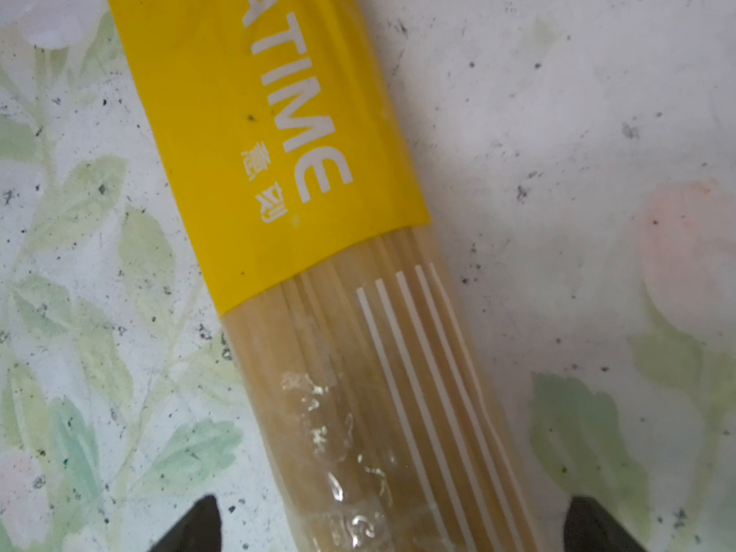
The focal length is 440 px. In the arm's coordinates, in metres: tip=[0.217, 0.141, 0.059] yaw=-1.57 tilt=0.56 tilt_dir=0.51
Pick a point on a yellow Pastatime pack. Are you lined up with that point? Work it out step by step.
Yellow Pastatime pack: pixel (266, 79)
Going straight down, the gripper lands at: (408, 488)
Error right in the picture ≈ -0.043 m
Error up in the picture ≈ 0.102 m
Picture right, in the arm's axes = (cos(yaw), sin(yaw)) = (cos(-1.57), sin(-1.57)) = (0.001, -1.000)
Picture up, in the arm's axes = (-sin(yaw), cos(yaw)) = (1.000, 0.001)
Move = error right × picture right + error up × picture up = -0.043 × (0.001, -1.000) + 0.102 × (1.000, 0.001) = (0.102, 0.043) m
Goal = tip + move = (0.217, 0.141) + (0.102, 0.043) = (0.319, 0.184) m
Length of the move = √(0.102² + 0.043²) = 0.111 m
Lined up (within 0.02 m)? 0.111 ≥ 0.02, so no
